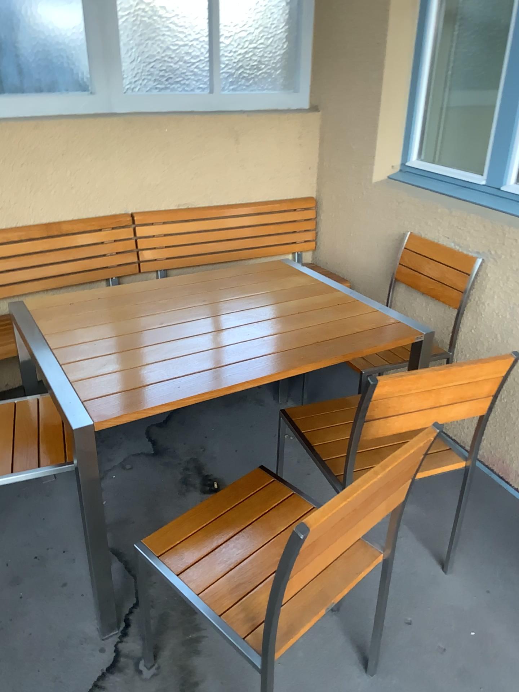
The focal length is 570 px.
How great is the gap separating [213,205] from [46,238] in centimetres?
91

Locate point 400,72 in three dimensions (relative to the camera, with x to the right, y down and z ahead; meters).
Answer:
(0.66, -1.24, 2.67)

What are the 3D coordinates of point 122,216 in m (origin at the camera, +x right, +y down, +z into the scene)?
(-0.69, -0.62, 2.90)

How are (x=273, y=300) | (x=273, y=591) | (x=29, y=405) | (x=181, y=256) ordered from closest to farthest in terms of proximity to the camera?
(x=273, y=591)
(x=29, y=405)
(x=273, y=300)
(x=181, y=256)

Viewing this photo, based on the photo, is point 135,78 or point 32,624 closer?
point 32,624

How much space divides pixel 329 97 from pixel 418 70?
46 centimetres

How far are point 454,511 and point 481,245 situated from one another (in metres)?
1.03

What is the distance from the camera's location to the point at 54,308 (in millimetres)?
2008

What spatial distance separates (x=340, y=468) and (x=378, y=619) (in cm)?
45

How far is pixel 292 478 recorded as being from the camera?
2.36m

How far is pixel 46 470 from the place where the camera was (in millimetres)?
1688

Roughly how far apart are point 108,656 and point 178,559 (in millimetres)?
508

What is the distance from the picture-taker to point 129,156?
284 centimetres

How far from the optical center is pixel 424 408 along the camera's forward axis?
59.3 inches

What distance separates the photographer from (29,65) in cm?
262

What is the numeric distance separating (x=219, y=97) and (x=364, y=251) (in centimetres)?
113

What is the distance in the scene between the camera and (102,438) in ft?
8.16

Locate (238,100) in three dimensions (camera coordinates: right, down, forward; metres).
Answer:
(-0.11, -1.28, 3.07)

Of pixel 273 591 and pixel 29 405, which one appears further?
pixel 29 405

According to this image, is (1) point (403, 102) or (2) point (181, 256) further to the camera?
(2) point (181, 256)

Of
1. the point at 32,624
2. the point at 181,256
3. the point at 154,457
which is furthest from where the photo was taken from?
the point at 181,256

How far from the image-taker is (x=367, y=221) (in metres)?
2.95

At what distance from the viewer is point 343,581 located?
1330 millimetres
